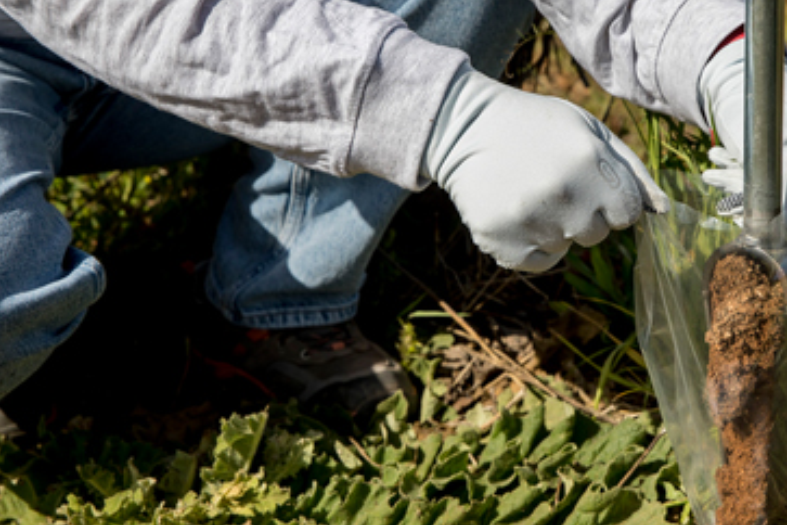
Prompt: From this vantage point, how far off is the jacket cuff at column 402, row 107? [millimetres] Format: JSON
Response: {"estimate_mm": 782}

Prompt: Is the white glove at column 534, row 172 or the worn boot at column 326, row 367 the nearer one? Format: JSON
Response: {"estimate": "white glove"}

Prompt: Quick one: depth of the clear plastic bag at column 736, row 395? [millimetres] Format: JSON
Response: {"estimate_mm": 793}

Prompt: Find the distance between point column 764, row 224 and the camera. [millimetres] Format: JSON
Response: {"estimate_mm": 748}

